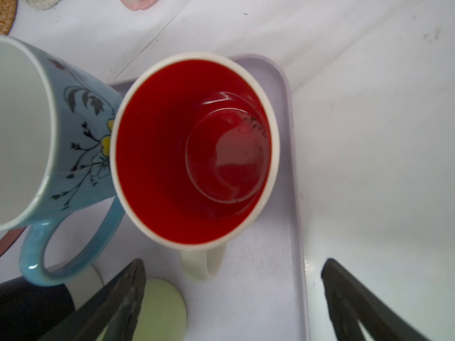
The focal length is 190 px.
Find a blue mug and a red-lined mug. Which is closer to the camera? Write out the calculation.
Blue mug: pixel (71, 107), depth: about 8.1 cm
Red-lined mug: pixel (196, 146), depth: about 16.3 cm
Comparison: 8.1 < 16.3
Answer: blue mug
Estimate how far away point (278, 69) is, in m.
0.147
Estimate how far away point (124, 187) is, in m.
0.095
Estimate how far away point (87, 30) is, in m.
0.205
